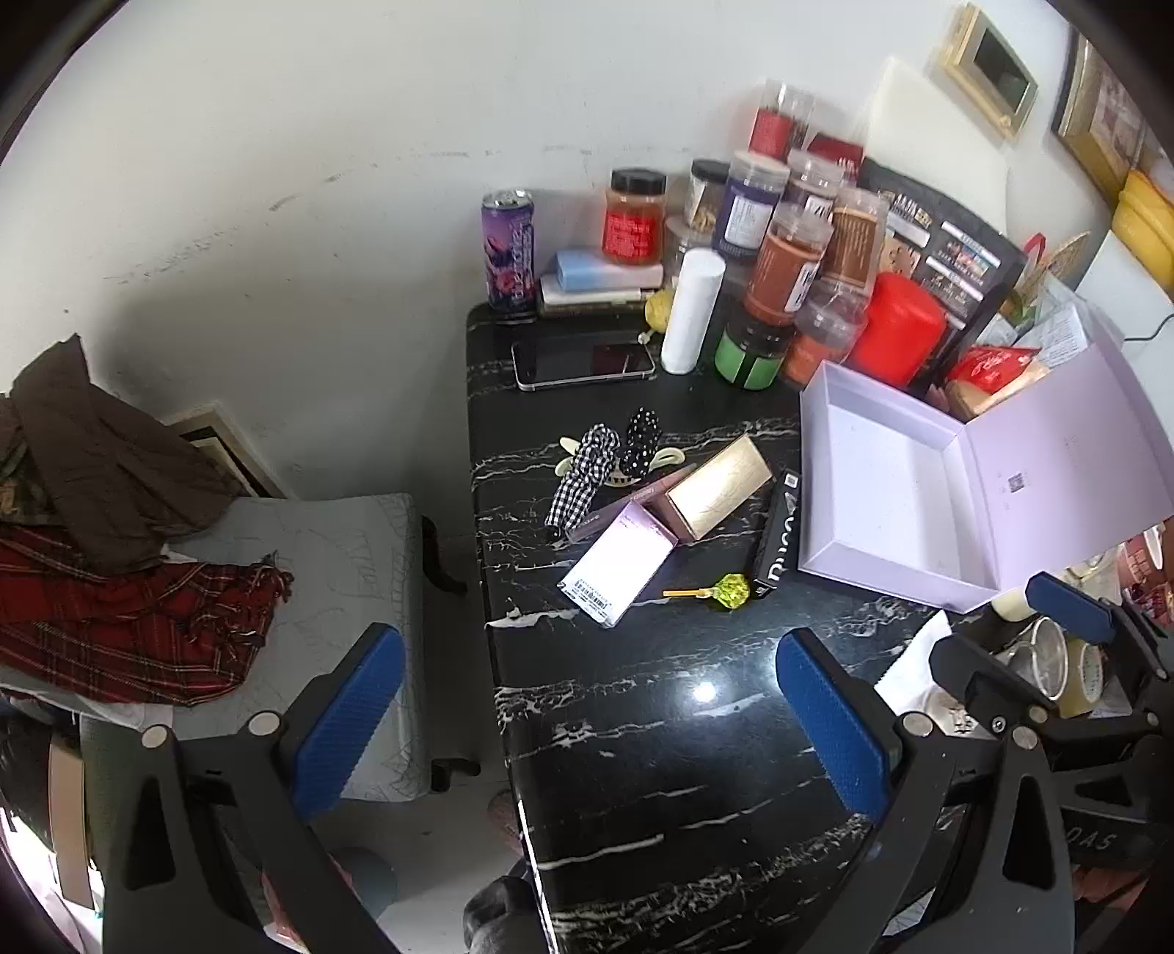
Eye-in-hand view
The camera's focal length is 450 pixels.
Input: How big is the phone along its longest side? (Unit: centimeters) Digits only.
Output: 14.6
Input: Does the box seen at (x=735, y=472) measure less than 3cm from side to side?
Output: Nope
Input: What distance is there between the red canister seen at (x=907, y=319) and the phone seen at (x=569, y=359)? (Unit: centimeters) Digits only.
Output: 37.3
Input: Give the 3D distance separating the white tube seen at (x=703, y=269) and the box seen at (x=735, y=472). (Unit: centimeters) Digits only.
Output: 18.7
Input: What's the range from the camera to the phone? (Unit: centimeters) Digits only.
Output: 46.2
